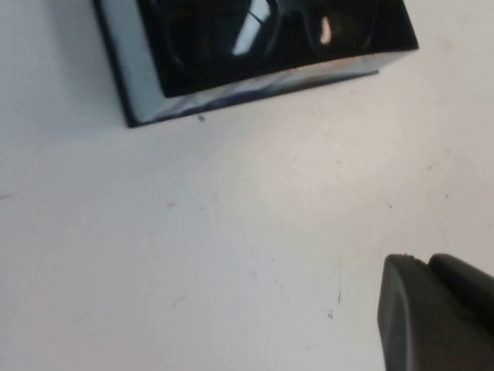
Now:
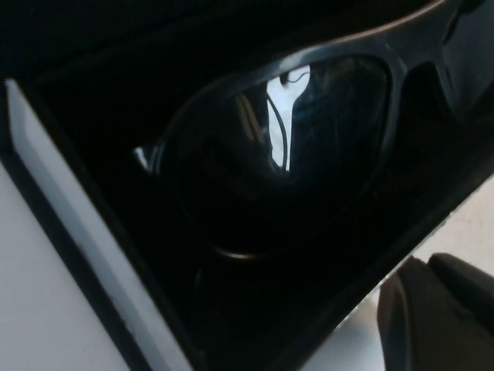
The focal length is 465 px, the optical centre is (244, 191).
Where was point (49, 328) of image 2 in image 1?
[92, 86]
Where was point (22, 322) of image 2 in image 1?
[79, 78]
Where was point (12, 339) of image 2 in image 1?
[72, 84]
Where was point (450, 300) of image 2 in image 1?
on the gripper
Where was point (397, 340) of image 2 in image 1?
on the gripper
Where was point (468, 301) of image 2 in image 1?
on the gripper
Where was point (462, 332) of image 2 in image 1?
on the gripper
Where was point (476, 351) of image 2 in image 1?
on the gripper
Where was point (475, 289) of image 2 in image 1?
on the gripper
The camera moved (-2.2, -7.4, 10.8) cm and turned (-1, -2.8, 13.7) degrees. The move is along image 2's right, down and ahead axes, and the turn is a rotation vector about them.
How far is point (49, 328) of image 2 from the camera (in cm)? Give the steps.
Same point in image 1: (92, 86)
Lens distortion: small
With the camera's turn undone = (92, 86) rotated by (1, 2.8, -13.7) degrees = (95, 115)
Shift in y = 115 - 328 = -213 px
Pixels from centre = 115 - 191 = -76 px
Depth = (focal length * move down - pixels from centre * move ahead) / shift = (465 * (-7.4) - (-76) * 10.8) / (-213) = (-3441 - (-820.8)) / (-213) = -2620.2 / (-213) = 12.3 cm
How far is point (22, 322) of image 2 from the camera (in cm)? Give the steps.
Same point in image 1: (79, 78)
Lens distortion: small
With the camera's turn undone = (79, 78) rotated by (1, 2.8, -13.7) degrees = (81, 111)
Shift in y = 111 - 322 = -211 px
Pixels from centre = 111 - 191 = -80 px
Depth = (focal length * move down - pixels from centre * move ahead) / shift = (465 * (-7.4) - (-80) * 10.8) / (-211) = (-3441 - (-864)) / (-211) = -2577 / (-211) = 12.2 cm
